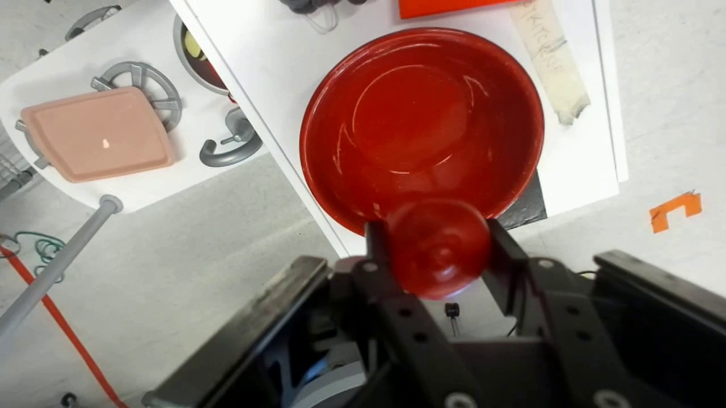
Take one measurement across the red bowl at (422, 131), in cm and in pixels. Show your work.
Actual span ≈ 15.2 cm
Edge pixels: (300, 143), (541, 111)
Span in the image = √((541 − 300)² + (143 − 111)²) = 243 px
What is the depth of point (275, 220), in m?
1.42
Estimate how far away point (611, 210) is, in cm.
136.6
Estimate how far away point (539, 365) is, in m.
0.09
